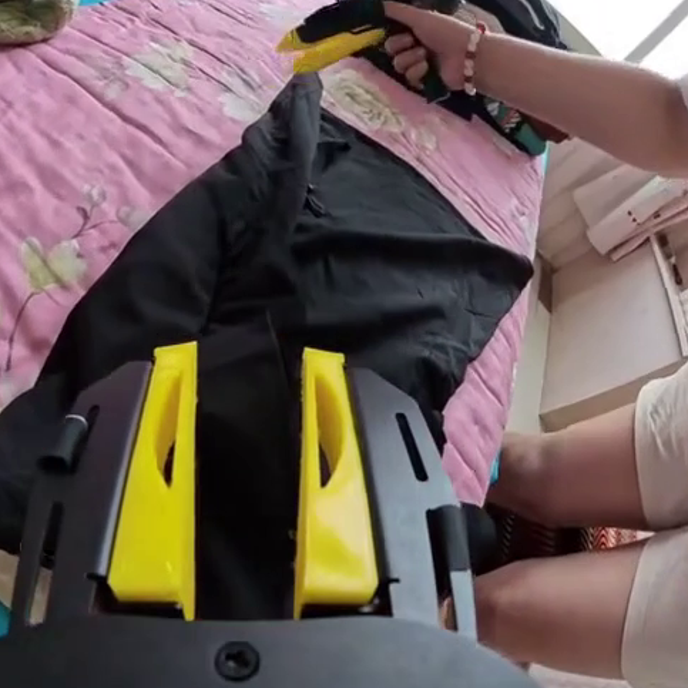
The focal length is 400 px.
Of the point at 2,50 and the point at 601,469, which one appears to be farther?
the point at 601,469

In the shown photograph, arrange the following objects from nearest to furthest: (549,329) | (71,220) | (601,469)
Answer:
(71,220) → (601,469) → (549,329)

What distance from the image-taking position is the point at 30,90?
26.8 centimetres

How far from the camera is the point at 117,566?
5.5 centimetres

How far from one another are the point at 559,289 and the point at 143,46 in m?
2.072

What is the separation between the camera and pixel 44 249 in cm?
22.9

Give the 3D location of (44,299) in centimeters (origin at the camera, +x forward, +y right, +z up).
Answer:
(21.9, -20.1, 3.1)

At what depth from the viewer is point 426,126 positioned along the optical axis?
2.237 ft

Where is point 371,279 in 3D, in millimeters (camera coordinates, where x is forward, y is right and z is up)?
(383, 27, 61)

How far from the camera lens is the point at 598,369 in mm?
1376

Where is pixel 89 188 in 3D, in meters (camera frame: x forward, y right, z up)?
(0.267, -0.203, 0.131)

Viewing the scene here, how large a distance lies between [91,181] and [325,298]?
0.731ft

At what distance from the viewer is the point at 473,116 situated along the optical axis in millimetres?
877

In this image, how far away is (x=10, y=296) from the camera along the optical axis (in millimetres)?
204

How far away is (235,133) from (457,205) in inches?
13.99

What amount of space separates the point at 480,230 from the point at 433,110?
0.329 metres

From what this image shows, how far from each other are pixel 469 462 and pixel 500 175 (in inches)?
24.74

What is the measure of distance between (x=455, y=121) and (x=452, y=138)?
102mm

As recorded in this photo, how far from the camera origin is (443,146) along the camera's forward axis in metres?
0.675

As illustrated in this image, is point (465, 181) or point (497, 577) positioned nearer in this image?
point (497, 577)

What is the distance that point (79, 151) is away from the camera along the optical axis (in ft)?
0.897

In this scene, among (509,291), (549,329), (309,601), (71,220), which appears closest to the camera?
(309,601)

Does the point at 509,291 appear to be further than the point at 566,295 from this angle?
No
